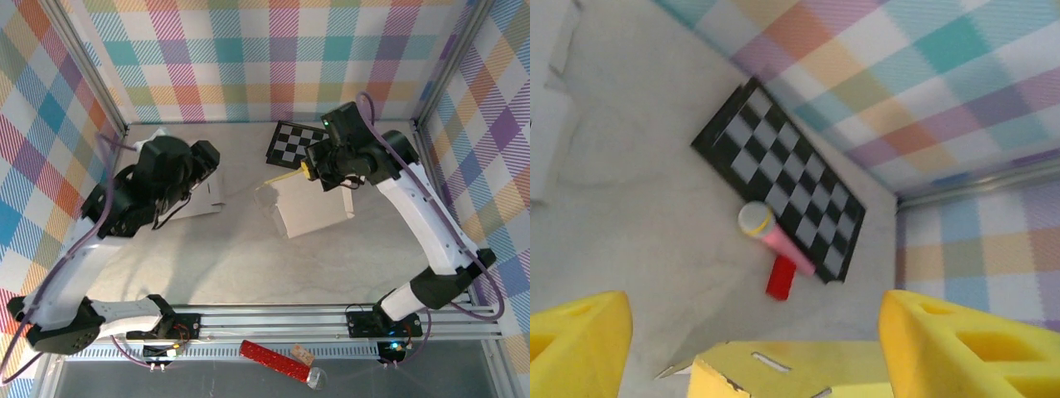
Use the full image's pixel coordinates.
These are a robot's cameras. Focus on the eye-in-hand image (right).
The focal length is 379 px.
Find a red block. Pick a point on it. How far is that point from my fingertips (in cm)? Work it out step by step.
Where the fingertips would meet: pixel (755, 311), depth ≈ 9.3 cm
Red block: pixel (782, 276), depth ≈ 60.0 cm
Ahead = object depth - fingertip depth = 60.0 - 9.3 = 50.7 cm
Right of the fingertips ≈ 4.7 cm
Down from the fingertips ≈ 13.6 cm
Straight-line distance = √(ahead² + right² + down²) = √(50.7² + 4.7² + 13.6²) = 52.7 cm
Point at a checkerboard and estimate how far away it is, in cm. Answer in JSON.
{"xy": [786, 177], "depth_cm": 64.1}
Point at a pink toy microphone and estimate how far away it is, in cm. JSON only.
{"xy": [772, 230], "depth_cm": 58.4}
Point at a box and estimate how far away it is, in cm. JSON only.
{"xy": [786, 371], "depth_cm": 24.5}
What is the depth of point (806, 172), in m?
0.679
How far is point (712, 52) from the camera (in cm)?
66.8
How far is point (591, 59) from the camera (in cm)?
51.2
